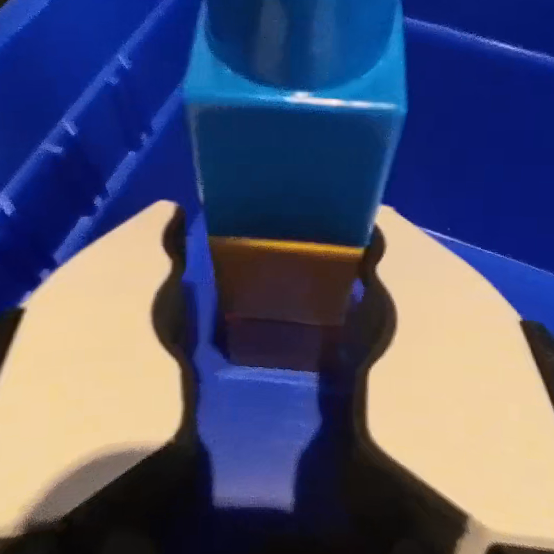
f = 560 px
The depth of the spot at pixel (x=501, y=173) is 6.7 in.
The depth of the spot at pixel (x=238, y=521) is 6.2 in.
The depth of the spot at pixel (x=165, y=443) is 2.8 in.
The depth of the spot at pixel (x=163, y=4) is 5.7 in.
The depth of the spot at pixel (x=145, y=396) is 3.0 in.
The depth of the spot at pixel (x=384, y=397) is 3.0 in.
The Euclidean distance from the spot at pixel (x=430, y=199) to the spot at pixel (x=501, y=173) measures 1.0 in.
From the lens, the spot at pixel (x=430, y=199) is about 7.5 in away.
